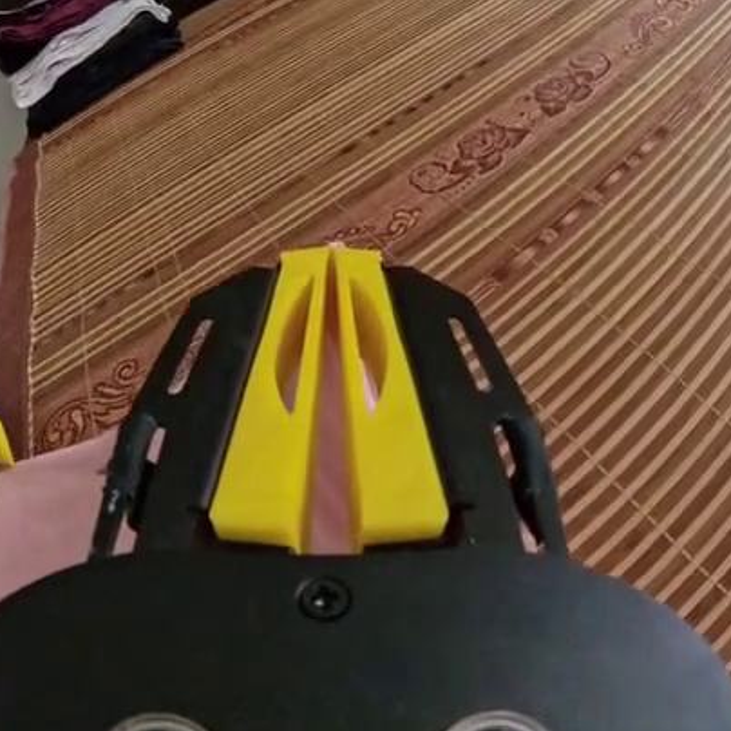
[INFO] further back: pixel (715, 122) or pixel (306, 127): Pixel (306, 127)
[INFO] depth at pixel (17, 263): 60.5 centimeters
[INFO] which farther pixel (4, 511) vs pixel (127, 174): Pixel (127, 174)
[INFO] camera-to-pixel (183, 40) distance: 95.0 centimeters
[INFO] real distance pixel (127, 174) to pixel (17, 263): 20.7 centimeters
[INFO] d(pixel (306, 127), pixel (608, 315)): 42.8 centimeters
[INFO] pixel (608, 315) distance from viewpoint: 32.9 centimeters
